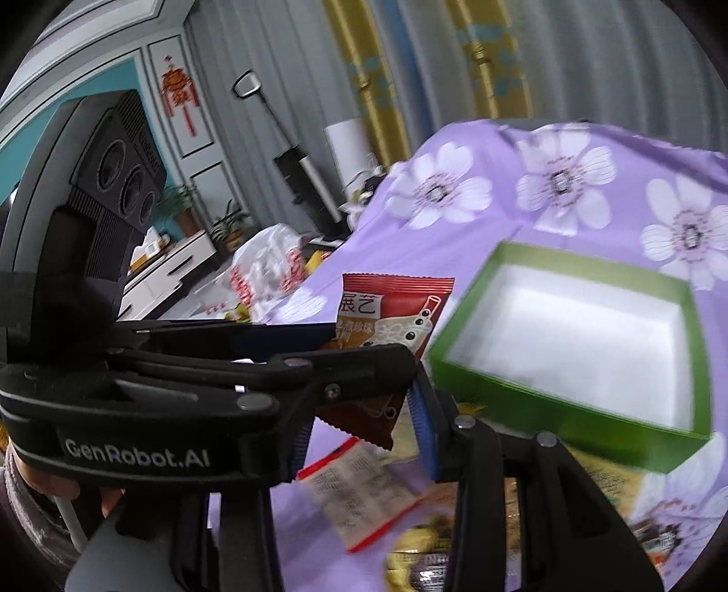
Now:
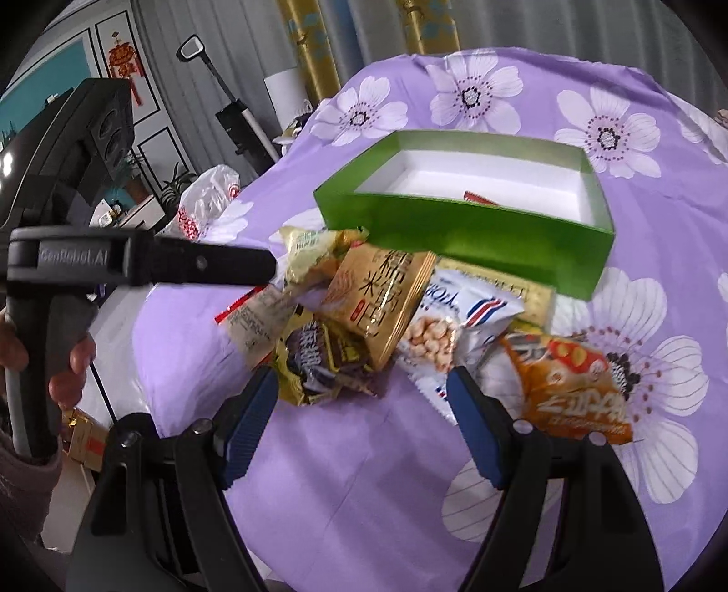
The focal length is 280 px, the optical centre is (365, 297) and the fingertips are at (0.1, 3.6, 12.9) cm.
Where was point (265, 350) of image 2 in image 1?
[363, 534]
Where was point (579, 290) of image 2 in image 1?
[662, 464]
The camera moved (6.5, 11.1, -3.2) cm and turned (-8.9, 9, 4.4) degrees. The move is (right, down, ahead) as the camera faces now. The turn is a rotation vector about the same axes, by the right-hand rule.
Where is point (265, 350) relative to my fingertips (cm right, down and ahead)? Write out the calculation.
Same point in image 1: (363, 534)
Lens distortion: too large to triangulate
Depth ≈ 21.2 cm
Right of the camera ≈ -8.1 cm
Down from the camera ≈ 4.3 cm
From the fingertips = (right, down, depth) - fingertips = (-8.1, 4.3, 21.2) - (0.1, 3.6, 12.9) = (-8.2, 0.7, 8.3) cm
Between the fingers? no
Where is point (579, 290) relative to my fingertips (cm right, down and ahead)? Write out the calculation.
Same point in image 1: (662, 464)
Lens distortion: too large to triangulate
Depth ≈ 17.7 cm
Right of the camera ≈ 17.3 cm
Down from the camera ≈ -0.6 cm
From the fingertips = (right, down, depth) - fingertips = (17.3, -0.6, 17.7) - (0.1, 3.6, 12.9) = (17.2, -4.2, 4.8) cm
Between the fingers? no
